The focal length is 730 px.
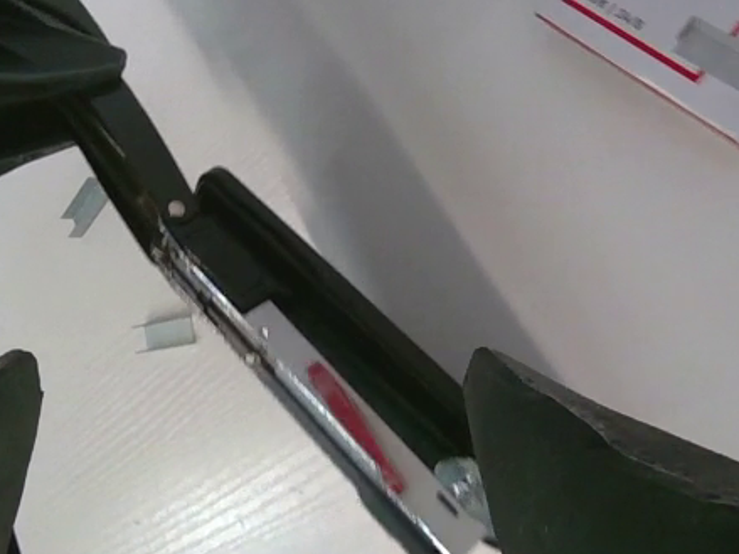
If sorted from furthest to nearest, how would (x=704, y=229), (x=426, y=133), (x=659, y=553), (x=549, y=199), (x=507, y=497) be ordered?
(x=426, y=133) > (x=549, y=199) > (x=704, y=229) > (x=507, y=497) > (x=659, y=553)

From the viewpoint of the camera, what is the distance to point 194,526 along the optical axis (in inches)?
12.69

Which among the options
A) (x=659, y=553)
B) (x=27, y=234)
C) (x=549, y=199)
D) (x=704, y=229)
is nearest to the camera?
(x=659, y=553)

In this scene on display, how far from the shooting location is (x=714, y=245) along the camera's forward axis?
0.200 meters

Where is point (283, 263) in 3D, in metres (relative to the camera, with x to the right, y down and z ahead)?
(-0.027, -0.004, 0.223)

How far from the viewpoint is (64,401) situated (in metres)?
0.381

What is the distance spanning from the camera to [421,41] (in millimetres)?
246

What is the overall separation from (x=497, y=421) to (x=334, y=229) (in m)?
0.146

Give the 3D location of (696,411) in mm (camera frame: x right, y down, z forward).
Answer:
(84, 35, 204)

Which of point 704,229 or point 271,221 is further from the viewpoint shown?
point 271,221

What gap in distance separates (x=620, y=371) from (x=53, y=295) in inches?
11.80

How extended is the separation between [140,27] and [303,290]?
0.186 m

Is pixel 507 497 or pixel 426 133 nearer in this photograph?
pixel 507 497

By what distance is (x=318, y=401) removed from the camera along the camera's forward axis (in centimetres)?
20.2

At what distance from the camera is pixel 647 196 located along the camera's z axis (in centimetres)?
20.9

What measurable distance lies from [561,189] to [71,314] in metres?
0.268

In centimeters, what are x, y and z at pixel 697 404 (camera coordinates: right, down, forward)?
(8.5, 3.4, 20.4)

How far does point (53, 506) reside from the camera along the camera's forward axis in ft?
1.294

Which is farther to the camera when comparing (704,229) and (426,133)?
(426,133)

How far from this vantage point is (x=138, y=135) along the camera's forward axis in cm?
24.5

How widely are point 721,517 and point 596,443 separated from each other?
0.025 meters

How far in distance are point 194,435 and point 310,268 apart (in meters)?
0.139

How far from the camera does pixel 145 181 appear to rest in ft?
0.771
